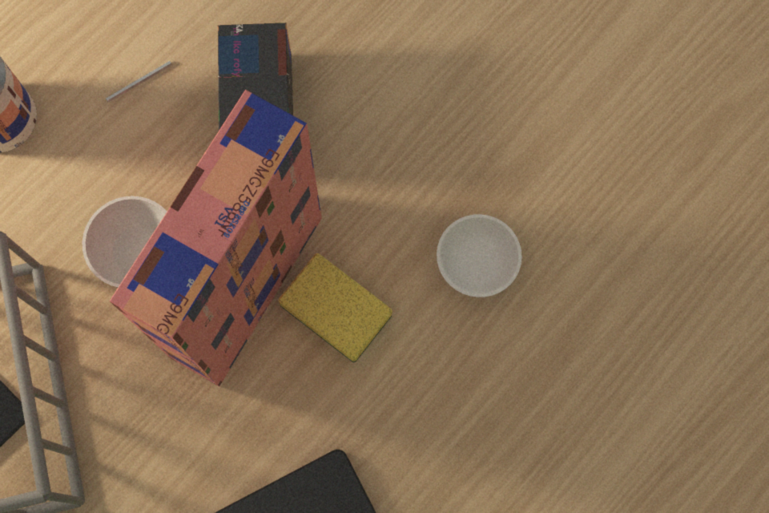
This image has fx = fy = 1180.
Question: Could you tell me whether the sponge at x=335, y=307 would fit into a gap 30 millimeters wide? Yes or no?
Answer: no

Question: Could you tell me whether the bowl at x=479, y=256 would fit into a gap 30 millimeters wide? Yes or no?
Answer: no

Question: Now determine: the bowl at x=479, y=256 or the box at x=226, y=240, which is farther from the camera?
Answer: the bowl

